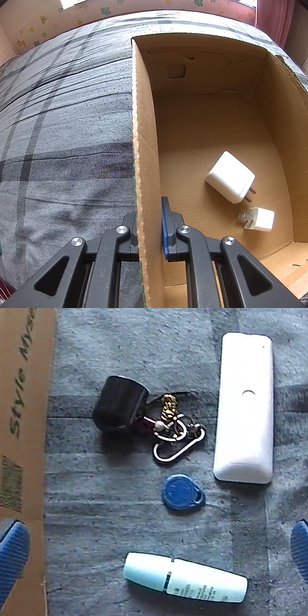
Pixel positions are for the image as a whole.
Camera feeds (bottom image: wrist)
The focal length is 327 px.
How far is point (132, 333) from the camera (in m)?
0.303
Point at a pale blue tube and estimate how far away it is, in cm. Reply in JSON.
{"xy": [183, 578], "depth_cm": 20.6}
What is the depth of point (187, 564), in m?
0.213
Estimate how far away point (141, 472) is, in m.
0.258
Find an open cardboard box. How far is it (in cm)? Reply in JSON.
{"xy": [8, 398], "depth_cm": 20.0}
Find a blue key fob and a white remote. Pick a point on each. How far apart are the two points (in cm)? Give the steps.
Blue key fob: pixel (180, 490), depth ≈ 24.6 cm
White remote: pixel (245, 407), depth ≈ 25.8 cm
Difference in the image plane ≈ 8.4 cm
Depth difference = 25.8 − 24.6 = 1.2 cm
Distance = √(difference in the image plane² + depth difference²) = √(8.4² + 1.2²) = 8.5 cm
